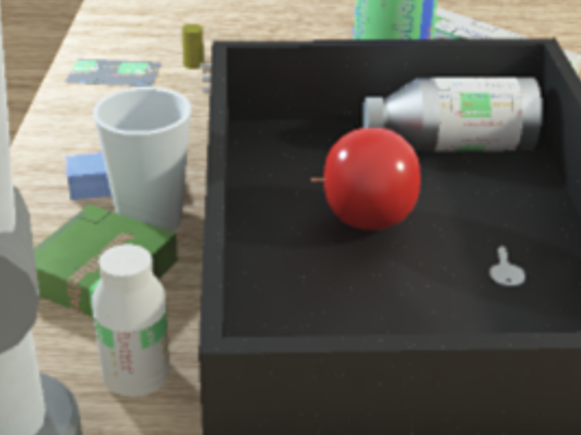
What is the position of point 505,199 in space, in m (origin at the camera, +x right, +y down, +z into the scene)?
(0.171, -0.015, 0.807)

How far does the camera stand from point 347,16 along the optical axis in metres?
1.11

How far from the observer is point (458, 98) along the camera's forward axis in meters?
0.83

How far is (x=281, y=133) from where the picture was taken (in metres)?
0.89

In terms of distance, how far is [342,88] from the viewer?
893mm

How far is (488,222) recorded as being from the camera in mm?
780

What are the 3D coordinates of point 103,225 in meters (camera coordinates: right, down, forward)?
(-0.136, 0.005, 0.729)

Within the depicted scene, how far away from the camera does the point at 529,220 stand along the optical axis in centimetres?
78.3

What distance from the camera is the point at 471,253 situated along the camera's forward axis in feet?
2.45

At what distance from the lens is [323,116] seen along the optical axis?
35.74 inches

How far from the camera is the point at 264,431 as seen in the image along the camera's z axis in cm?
58.3

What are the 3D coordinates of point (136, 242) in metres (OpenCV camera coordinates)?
(-0.110, 0.018, 0.712)
